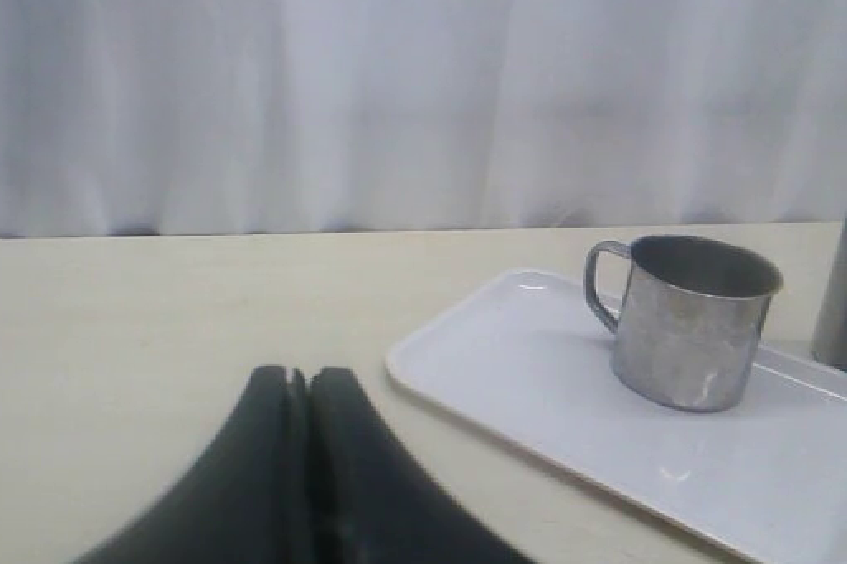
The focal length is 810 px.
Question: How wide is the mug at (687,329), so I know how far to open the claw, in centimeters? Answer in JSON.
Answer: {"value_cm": 11.2}

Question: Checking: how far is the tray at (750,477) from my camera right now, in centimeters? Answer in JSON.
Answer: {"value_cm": 43.9}

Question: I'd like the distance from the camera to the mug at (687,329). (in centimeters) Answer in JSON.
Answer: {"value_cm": 46.4}

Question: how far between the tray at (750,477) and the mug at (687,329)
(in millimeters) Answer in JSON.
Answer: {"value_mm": 84}

